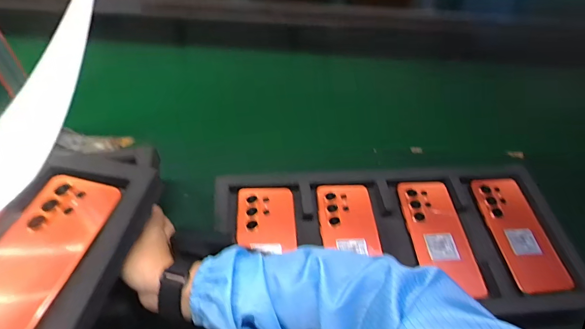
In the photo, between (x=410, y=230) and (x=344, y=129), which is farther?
(x=344, y=129)

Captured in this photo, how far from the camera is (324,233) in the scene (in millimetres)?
487

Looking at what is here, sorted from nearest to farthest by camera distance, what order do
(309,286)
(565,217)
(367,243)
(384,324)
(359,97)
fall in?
(384,324) < (309,286) < (367,243) < (565,217) < (359,97)

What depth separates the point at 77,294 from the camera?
0.298 m

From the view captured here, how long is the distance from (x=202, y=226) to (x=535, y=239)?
1.602 feet

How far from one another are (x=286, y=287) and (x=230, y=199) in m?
0.198

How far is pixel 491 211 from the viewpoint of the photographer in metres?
0.529

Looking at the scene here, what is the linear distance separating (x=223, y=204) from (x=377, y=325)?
0.266m

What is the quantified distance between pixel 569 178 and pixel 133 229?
727mm

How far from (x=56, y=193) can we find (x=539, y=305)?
56.9cm

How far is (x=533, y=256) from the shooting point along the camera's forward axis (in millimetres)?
498

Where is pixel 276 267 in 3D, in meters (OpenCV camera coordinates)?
(-0.016, 0.099, 0.342)

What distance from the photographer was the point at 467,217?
52.0 centimetres

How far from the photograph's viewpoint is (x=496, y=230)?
1.694 ft

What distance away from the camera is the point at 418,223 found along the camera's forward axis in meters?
0.509

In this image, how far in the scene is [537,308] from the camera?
0.435 meters

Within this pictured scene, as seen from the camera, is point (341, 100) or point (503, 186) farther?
point (341, 100)

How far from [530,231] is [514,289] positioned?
10.5 cm

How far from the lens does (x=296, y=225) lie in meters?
0.494

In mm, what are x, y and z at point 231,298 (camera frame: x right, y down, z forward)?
(-56, 123, 327)

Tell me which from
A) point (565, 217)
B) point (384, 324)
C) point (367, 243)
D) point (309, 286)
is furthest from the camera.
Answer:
point (565, 217)

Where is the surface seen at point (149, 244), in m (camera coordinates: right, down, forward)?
(-0.150, 0.084, 0.373)

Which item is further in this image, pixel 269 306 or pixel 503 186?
pixel 503 186
